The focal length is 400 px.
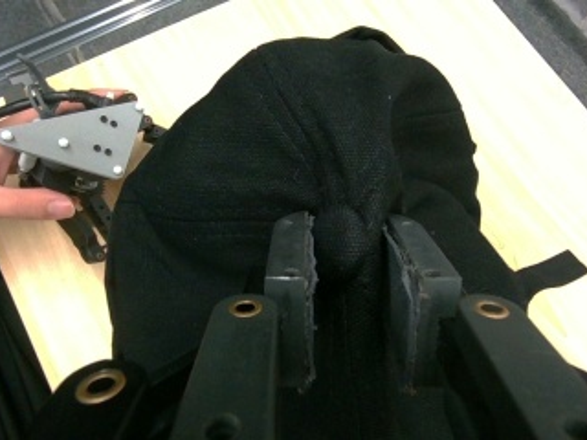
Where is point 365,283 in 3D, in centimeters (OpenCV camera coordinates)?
(1.7, 1.5, 9.2)

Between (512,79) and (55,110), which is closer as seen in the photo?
(55,110)

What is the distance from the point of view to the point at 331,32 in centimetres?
45.2

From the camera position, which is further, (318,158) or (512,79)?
(512,79)

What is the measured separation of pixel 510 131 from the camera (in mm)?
420

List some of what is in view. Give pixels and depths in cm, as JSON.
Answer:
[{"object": "black cap", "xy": [307, 156], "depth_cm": 10.5}, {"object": "short black strap", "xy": [554, 268], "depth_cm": 37.8}]

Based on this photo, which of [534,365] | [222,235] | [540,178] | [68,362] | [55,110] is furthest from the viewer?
[540,178]

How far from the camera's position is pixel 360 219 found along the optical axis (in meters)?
0.095

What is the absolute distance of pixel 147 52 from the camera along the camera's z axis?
44.0 cm

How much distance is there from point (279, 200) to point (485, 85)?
420 mm

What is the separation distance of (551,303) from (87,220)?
41.7cm

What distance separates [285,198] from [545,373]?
71mm

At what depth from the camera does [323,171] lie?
102 mm

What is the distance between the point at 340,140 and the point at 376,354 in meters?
0.052

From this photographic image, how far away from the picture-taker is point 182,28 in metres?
0.450

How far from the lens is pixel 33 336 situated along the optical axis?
1.158 feet

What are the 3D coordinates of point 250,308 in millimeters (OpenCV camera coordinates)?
(-8, 16, 73)

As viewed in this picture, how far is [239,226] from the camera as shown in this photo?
0.115 m
